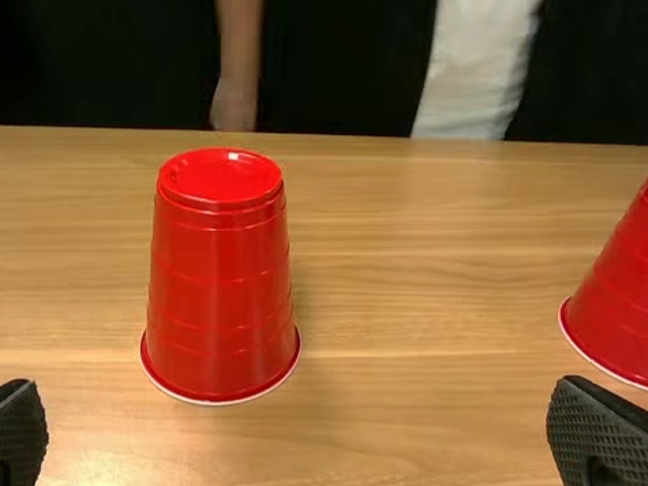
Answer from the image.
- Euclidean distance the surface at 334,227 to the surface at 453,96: 12 in.
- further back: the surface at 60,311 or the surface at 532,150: The surface at 532,150.
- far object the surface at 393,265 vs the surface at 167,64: The surface at 167,64.
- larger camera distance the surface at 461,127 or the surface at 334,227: The surface at 461,127.
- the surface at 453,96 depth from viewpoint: 26 in.
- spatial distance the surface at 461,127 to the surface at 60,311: 21 in.
